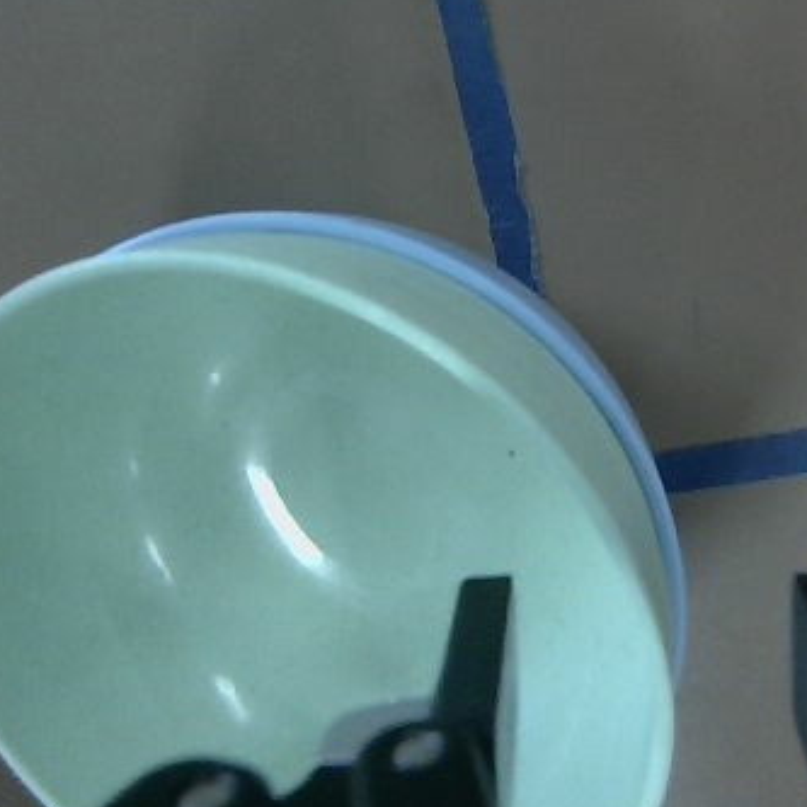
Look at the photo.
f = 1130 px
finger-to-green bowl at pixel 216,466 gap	11.5 cm
